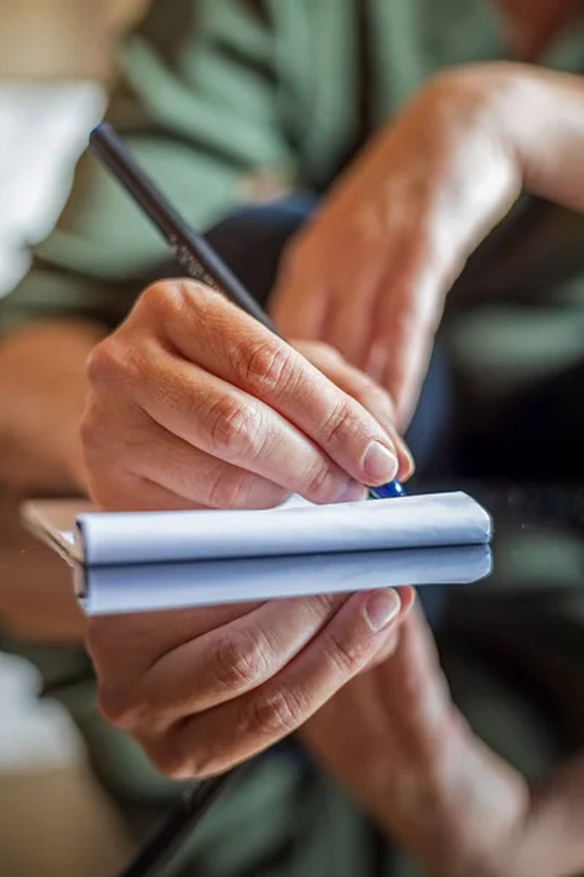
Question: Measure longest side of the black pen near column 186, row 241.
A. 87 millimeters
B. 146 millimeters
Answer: B. 146 millimeters

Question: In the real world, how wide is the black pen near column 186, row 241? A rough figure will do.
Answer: 10 millimeters

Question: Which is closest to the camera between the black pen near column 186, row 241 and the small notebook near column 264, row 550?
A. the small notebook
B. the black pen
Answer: A. the small notebook

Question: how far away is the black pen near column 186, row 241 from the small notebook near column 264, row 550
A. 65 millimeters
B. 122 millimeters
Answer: B. 122 millimeters

